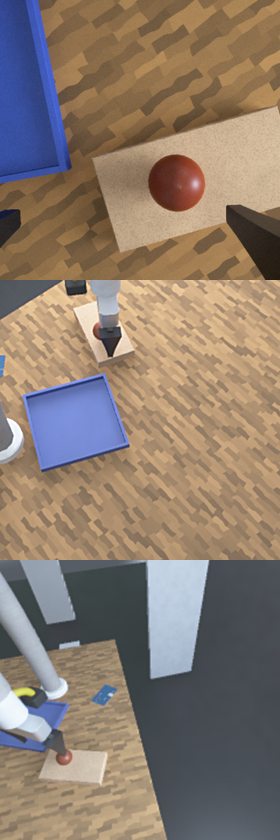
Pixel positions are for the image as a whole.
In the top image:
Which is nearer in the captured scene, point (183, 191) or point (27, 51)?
point (183, 191)

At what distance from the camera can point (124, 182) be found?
18.2 cm

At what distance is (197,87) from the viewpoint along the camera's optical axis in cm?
20.1

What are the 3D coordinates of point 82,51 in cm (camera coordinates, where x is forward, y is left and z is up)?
(19.8, 5.0, 7.7)

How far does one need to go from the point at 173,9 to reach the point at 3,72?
156 millimetres

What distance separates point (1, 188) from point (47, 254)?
0.072 m

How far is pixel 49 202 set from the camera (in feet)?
0.664

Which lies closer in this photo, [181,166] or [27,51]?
[181,166]

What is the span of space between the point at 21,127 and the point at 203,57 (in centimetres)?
16.9

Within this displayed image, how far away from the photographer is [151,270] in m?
0.206

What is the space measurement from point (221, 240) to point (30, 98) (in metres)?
0.211

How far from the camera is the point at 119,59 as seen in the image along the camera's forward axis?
199mm

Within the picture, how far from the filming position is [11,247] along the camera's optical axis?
203 mm

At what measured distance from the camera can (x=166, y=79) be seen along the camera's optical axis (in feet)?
0.656

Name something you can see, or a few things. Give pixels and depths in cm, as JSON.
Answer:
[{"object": "box", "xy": [227, 163], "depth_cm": 18.2}, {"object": "ball", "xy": [176, 183], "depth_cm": 14.2}]

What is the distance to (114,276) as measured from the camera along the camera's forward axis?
20.6 cm

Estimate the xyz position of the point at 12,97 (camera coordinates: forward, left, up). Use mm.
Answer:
(195, 109, 36)

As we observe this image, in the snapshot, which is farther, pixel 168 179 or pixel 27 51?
pixel 27 51
